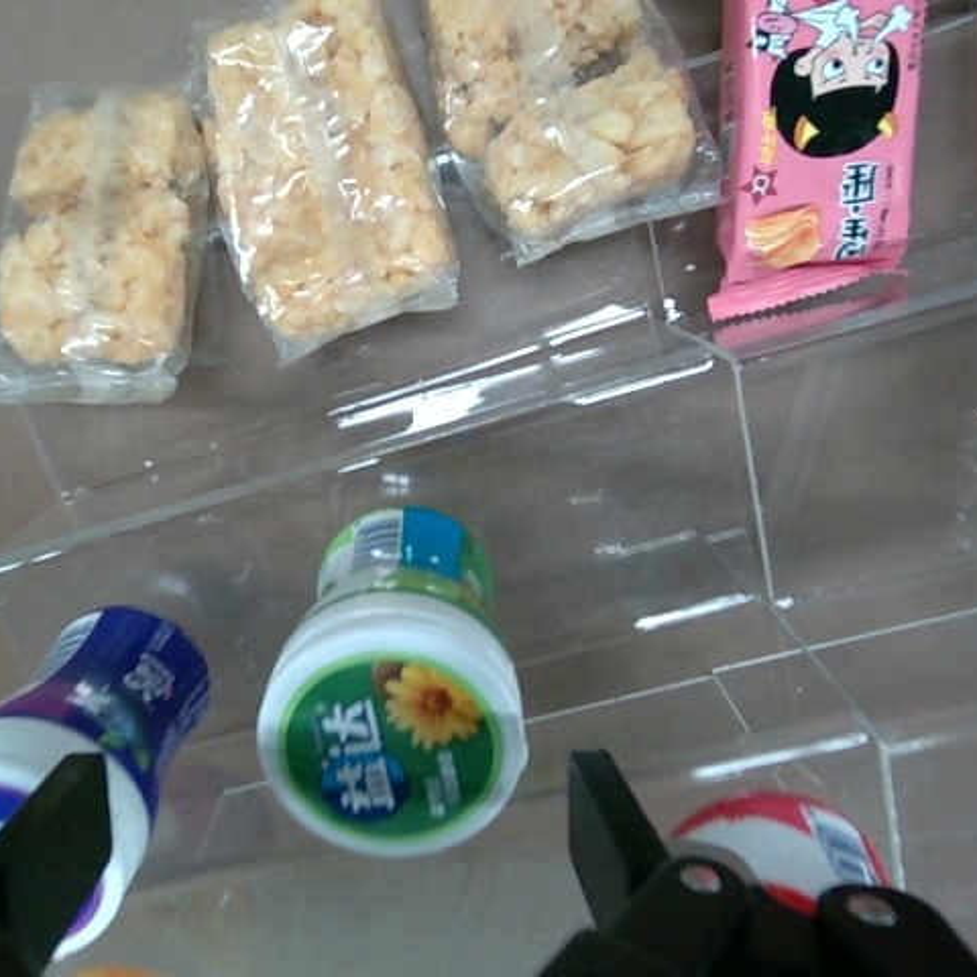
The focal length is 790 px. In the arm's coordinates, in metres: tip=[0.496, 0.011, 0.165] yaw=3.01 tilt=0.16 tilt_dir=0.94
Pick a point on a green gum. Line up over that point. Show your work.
Green gum: pixel (391, 713)
Where the gripper would land: (349, 745)
Gap right in the picture ≈ 0.009 m
Gap up in the picture ≈ 0.007 m
Picture right, in the arm's axes = (cos(yaw), sin(yaw)) = (cos(3.01), sin(3.01)) = (-0.991, 0.131)
Picture up, in the arm's axes = (-sin(yaw), cos(yaw)) = (-0.131, -0.991)
Move = gap right × picture right + gap up × picture up = 0.009 × (-0.991, 0.131) + 0.007 × (-0.131, -0.991) = (-0.010, -0.006) m
Target = tip + move = (0.496, 0.011) + (-0.010, -0.006) = (0.486, 0.005) m
Length of the move = √((-0.010)² + (-0.006)²) = 0.012 m
Lined up already (within 0.02 m)? 0.012 < 0.02, so yes
